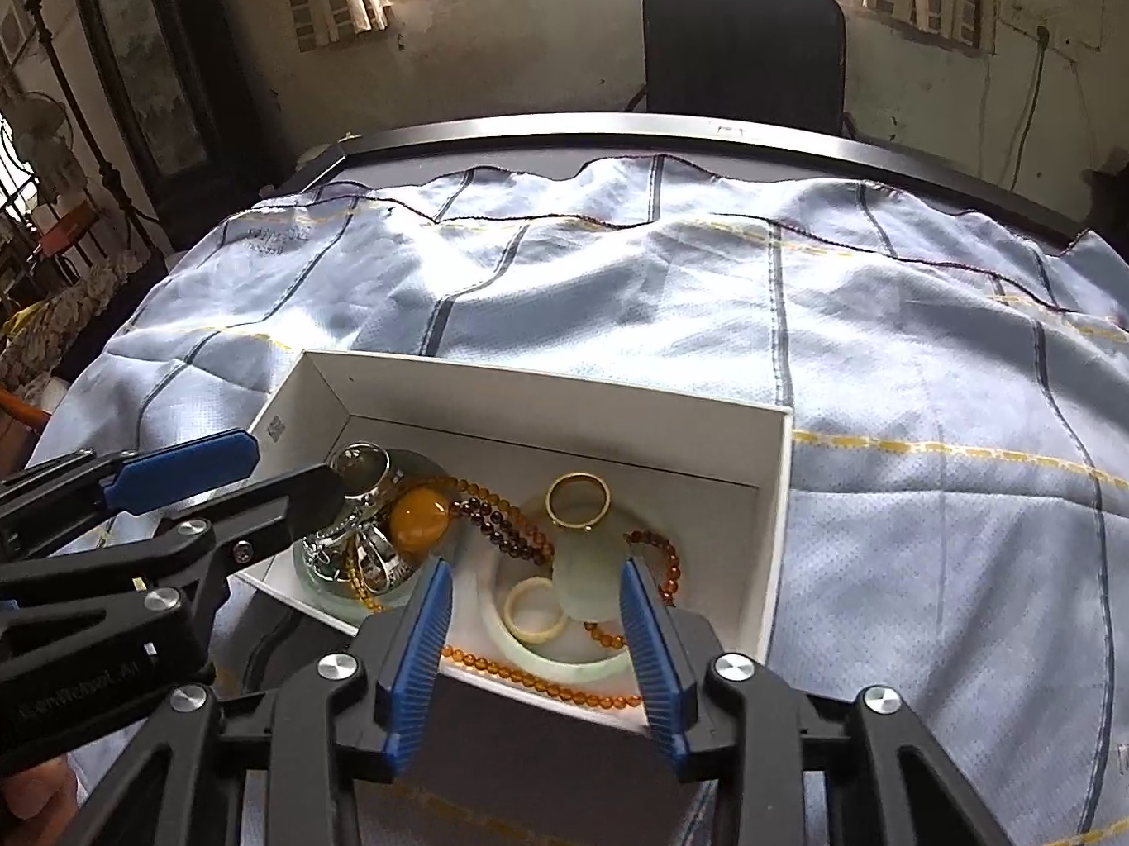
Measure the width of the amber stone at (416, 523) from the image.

24 mm.

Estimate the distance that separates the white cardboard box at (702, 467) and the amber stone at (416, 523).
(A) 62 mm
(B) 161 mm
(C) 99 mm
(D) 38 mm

(C) 99 mm

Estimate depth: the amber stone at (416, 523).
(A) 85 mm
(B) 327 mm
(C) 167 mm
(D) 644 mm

(C) 167 mm

